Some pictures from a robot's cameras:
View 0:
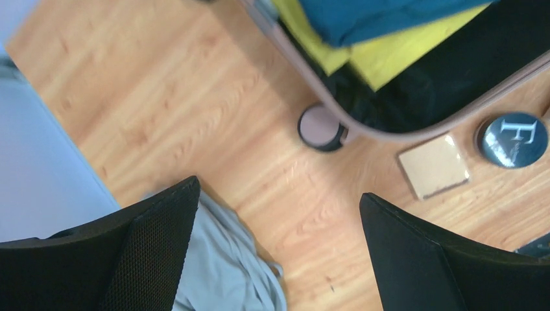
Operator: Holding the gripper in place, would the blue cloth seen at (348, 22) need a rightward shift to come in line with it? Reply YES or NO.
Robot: NO
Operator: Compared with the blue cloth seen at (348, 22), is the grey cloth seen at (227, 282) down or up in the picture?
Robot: down
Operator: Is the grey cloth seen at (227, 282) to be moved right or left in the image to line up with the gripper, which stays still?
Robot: right
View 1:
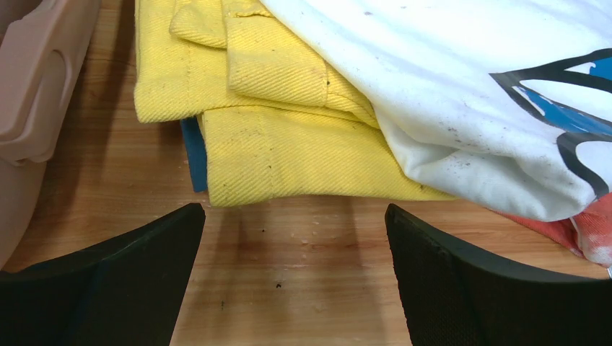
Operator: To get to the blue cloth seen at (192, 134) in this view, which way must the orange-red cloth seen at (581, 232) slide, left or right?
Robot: left
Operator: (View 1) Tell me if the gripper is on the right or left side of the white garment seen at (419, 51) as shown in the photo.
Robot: left
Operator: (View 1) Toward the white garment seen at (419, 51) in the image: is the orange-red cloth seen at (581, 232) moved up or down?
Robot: up
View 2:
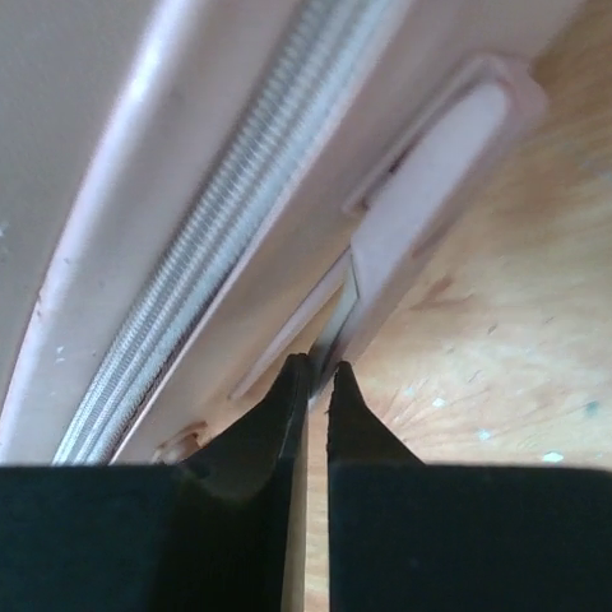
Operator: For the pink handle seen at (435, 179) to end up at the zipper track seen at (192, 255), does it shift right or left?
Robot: left
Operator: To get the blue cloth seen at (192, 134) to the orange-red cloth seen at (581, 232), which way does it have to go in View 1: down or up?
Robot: down
